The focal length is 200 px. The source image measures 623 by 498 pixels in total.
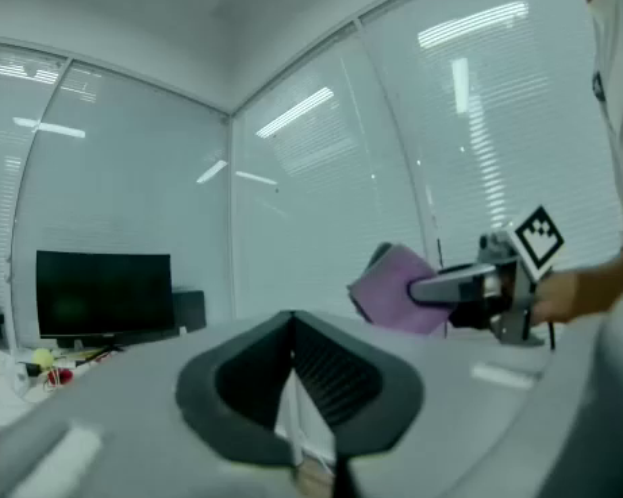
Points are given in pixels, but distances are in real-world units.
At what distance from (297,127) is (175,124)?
2.920 feet

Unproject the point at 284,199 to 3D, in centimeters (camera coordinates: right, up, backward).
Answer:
(-14.5, 27.3, -108.3)

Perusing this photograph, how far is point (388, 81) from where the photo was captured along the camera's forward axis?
27.65 inches

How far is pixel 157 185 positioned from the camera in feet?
3.26

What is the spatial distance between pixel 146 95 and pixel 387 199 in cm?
162.0

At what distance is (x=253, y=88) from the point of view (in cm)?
116.3

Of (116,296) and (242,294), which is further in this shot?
(242,294)

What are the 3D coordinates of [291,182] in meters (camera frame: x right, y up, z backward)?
(-0.105, 0.356, -1.051)

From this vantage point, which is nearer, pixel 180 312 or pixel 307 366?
pixel 307 366

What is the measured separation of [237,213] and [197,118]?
0.82 metres

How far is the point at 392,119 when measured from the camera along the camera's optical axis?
73.1 cm

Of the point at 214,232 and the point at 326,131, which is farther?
the point at 214,232

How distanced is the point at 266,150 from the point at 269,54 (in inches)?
33.12

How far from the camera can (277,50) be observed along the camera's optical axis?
40.98 inches

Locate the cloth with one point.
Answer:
[392, 286]

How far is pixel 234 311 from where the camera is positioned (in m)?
1.38

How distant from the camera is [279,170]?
1096 millimetres

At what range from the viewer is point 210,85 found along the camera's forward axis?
3.992 ft
